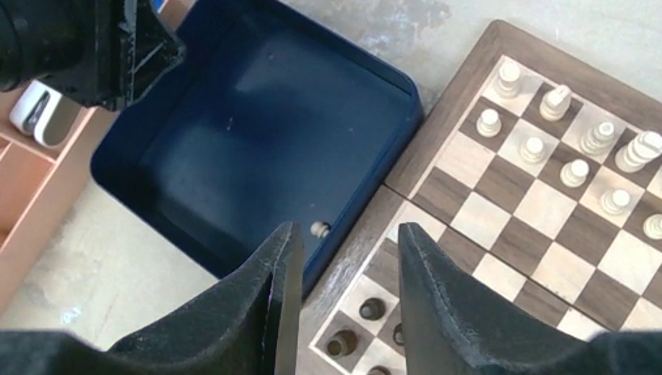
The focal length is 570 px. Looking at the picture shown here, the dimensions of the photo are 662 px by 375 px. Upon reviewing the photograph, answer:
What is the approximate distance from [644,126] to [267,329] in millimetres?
348

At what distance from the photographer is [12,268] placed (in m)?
0.461

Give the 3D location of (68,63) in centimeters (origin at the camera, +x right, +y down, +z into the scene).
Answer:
(-14.2, -6.7, 31.1)

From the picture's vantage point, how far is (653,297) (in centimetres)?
34.2

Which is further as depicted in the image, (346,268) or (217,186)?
(217,186)

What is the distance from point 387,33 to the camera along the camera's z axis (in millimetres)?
438

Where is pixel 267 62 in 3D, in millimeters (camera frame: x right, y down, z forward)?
(-51, -101, 457)

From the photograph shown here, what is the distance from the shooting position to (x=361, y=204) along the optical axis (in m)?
0.384

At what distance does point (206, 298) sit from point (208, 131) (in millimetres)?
377

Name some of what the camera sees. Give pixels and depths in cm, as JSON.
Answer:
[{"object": "board", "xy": [601, 80], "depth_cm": 37.0}, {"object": "blue tray", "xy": [263, 148], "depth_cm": 44.6}]

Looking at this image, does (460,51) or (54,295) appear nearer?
(460,51)

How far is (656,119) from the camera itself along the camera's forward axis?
358 millimetres

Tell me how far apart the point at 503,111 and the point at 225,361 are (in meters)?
0.350

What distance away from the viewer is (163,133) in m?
0.469

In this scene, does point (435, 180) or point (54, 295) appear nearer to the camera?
point (435, 180)

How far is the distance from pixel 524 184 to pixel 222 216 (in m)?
0.226

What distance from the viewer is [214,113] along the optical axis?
0.461 m

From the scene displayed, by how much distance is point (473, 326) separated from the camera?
0.080 meters
